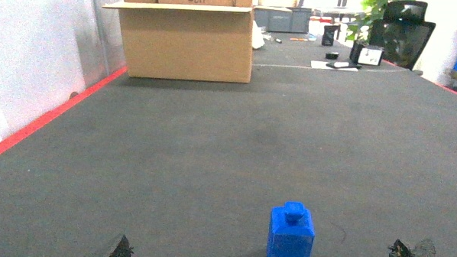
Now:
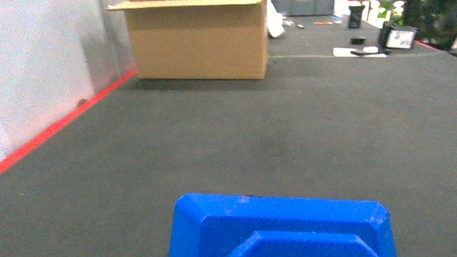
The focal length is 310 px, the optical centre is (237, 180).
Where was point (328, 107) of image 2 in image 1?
[310, 108]
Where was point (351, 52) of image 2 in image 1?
[326, 65]
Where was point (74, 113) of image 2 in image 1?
[68, 104]
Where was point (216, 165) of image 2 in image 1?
[215, 151]
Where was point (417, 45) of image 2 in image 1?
[384, 63]
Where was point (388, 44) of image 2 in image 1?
[359, 60]
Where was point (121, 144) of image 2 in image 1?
[121, 132]
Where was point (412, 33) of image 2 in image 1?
[379, 52]
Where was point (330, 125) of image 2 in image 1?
[314, 122]
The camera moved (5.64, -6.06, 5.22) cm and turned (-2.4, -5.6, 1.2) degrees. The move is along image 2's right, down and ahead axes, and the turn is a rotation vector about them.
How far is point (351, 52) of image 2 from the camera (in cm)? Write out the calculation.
Same point in image 1: (326, 65)
Lens distortion: small
Corrected for the turn = (326, 65) rotated by (2.4, 5.6, -1.2) degrees = (359, 43)
Disparity in y = 43 - 52 = -9 px, too small to triangulate
Estimated depth: about 138.3 cm
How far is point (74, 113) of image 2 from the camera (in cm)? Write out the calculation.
Same point in image 1: (68, 104)
Lens distortion: small
Corrected for the turn = (68, 104) rotated by (2.4, 5.6, -1.2) degrees = (102, 97)
Disparity in x = 102 - 74 = 28 px
Pixels from centre = 102 - 237 = -135 px
Depth = (focal length * move right - pixels from centre * move ahead) / disparity = (310 * 5.64 - (-135) * 5.22) / 28 = (1748.4 - (-704.7)) / 28 = 2453.1 / 28 = 87.6 cm
